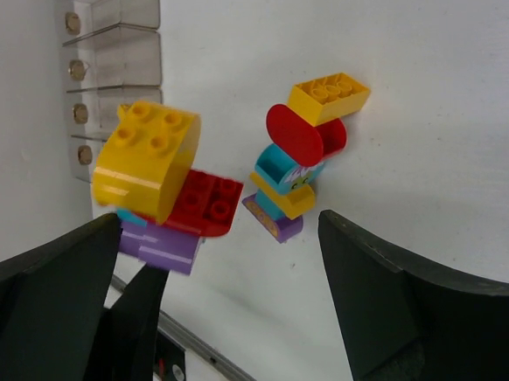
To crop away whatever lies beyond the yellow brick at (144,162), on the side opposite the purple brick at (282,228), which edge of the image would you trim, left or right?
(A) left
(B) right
(A)
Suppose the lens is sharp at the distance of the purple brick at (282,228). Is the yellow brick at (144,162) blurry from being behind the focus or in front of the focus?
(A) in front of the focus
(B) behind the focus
(A)
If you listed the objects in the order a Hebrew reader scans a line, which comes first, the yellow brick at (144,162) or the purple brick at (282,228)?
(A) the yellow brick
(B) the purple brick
(B)
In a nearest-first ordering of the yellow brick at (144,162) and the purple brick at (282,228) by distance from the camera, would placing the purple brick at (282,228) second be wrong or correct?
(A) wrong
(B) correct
(B)
